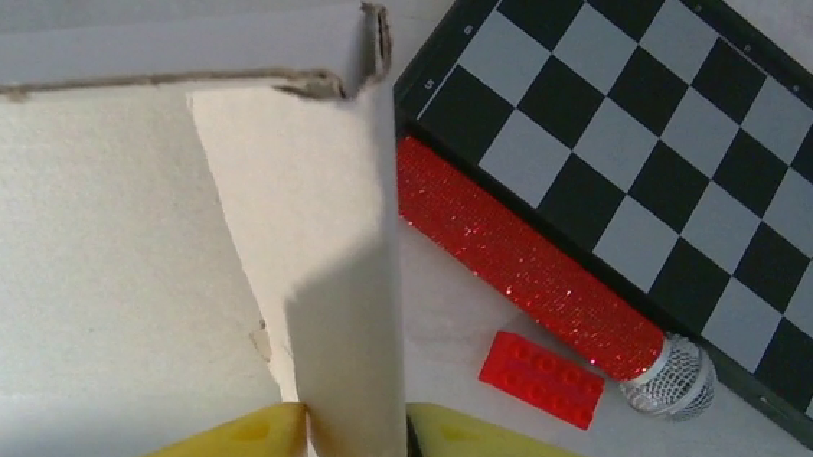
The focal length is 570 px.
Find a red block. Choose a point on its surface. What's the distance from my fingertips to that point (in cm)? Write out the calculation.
Where the fingertips would meet: at (354, 431), depth ≈ 9.3 cm
Red block: at (519, 368), depth ≈ 31.4 cm
Forward = object depth - fingertip depth = 31.4 - 9.3 = 22.1 cm
Right of the fingertips ≈ 9.5 cm
Down from the fingertips ≈ 4.8 cm
Straight-line distance = √(forward² + right² + down²) = √(22.1² + 9.5² + 4.8²) = 24.5 cm
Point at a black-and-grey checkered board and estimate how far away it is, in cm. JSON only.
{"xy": [593, 94], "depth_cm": 31.7}
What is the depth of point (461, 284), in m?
0.333
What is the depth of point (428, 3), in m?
0.349
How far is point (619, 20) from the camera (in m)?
0.325
